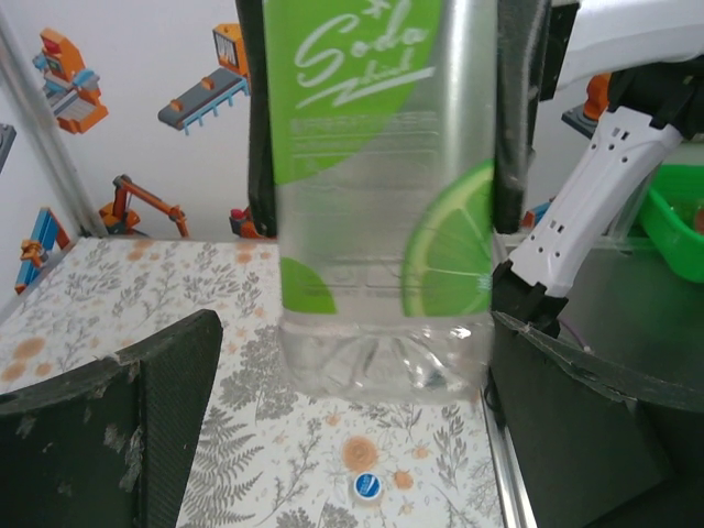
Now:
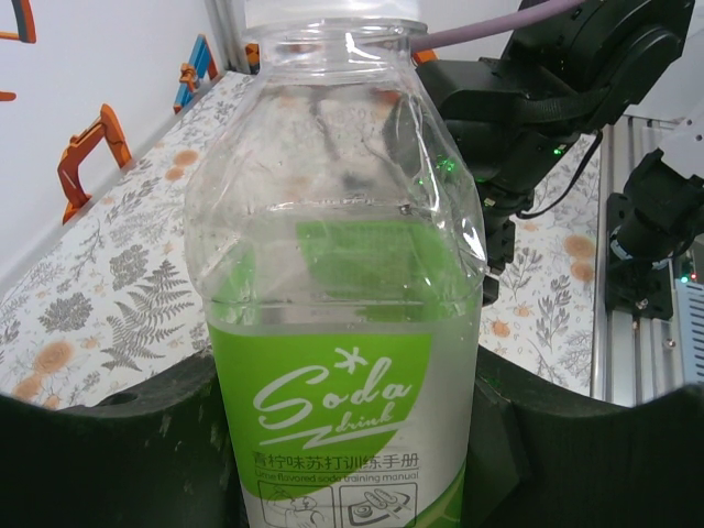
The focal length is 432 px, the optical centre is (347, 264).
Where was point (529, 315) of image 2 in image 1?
[428, 454]
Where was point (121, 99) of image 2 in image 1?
out of view
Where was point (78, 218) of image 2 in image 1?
out of view
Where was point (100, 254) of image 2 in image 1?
out of view
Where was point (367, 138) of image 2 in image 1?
out of view
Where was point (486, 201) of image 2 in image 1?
hidden
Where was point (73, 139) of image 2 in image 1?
out of view
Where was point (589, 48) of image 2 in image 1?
hidden
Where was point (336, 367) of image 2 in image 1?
moved
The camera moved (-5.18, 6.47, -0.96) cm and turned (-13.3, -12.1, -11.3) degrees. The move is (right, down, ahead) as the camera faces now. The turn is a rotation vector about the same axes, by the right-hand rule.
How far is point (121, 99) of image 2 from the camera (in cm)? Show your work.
Same point in image 1: out of view, so can't triangulate
Depth ≈ 69.8 cm
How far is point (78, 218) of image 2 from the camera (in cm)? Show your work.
Same point in image 1: out of view, so can't triangulate
Depth ≈ 64.0 cm
